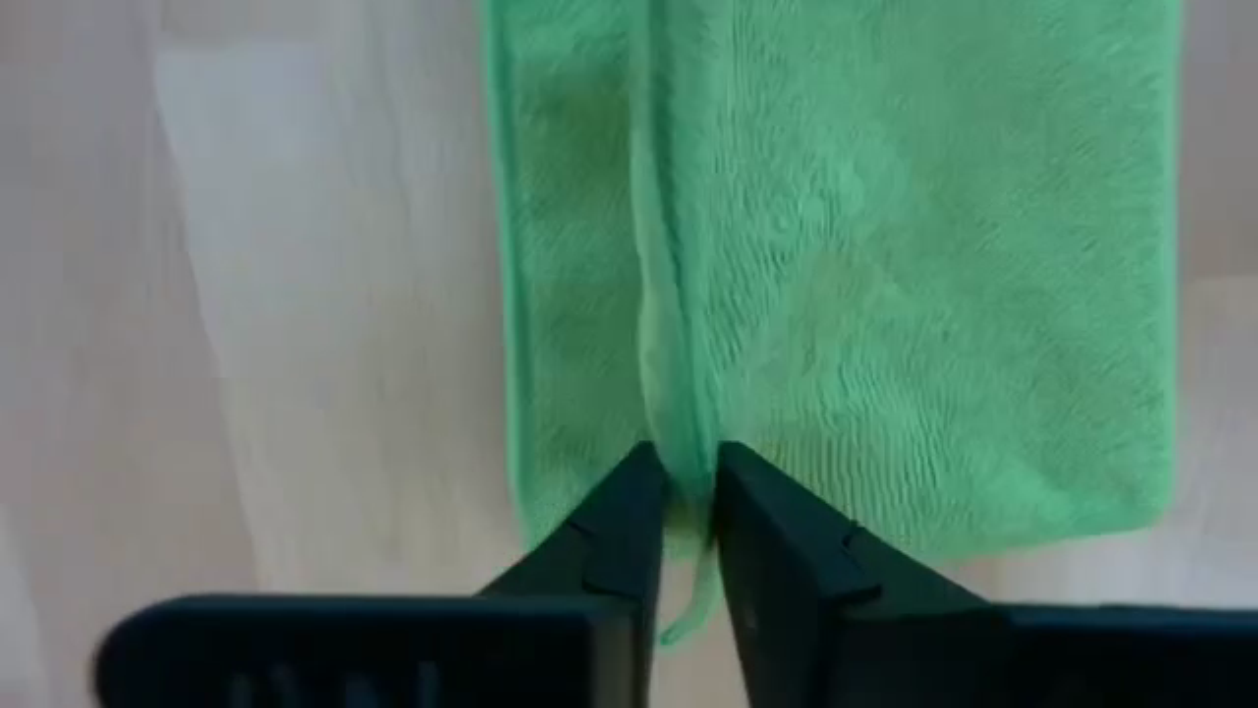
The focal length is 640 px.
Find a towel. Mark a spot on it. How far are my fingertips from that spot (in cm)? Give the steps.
Where the fingertips would meet: at (694, 471), depth ≈ 11.0 cm
Towel: at (885, 295), depth ≈ 13.5 cm
Forward = object depth − fingertip depth = 13.5 − 11.0 = 2.5 cm
Right of the fingertips ≈ 4.3 cm
Down from the fingertips ≈ -3.3 cm
Total distance = √(forward² + right² + down²) = √(2.5² + 4.3² + (-3.3)²) = 6.0 cm
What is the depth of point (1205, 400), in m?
0.171
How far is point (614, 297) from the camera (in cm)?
13.4
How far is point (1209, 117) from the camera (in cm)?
16.3
